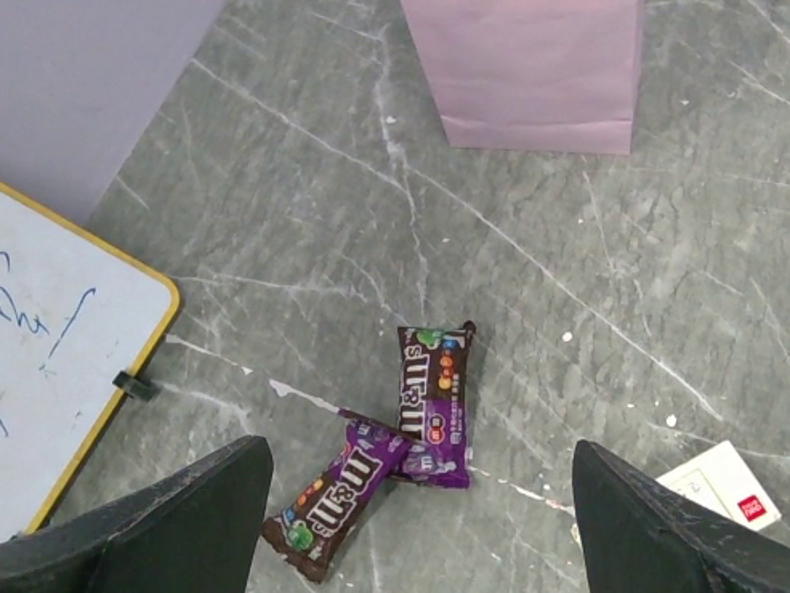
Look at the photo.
Question: How far does the arm still need to advance before the fingertips are even with the purple packet seen at (433, 383)?
Answer: about 0.204 m

Question: Identify whether the purple packet seen at (433, 383) is left or right of the gripper in the image.
Answer: left

